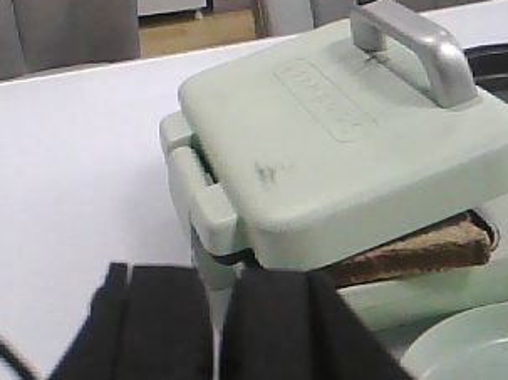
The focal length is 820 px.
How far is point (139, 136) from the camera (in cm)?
76.8
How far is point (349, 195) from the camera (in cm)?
43.0
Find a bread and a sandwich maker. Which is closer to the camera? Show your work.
Bread: pixel (456, 241), depth ≈ 43.5 cm
Sandwich maker: pixel (326, 144), depth ≈ 47.9 cm
Depths: 43.5 < 47.9
Answer: bread
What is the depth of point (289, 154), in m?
0.482
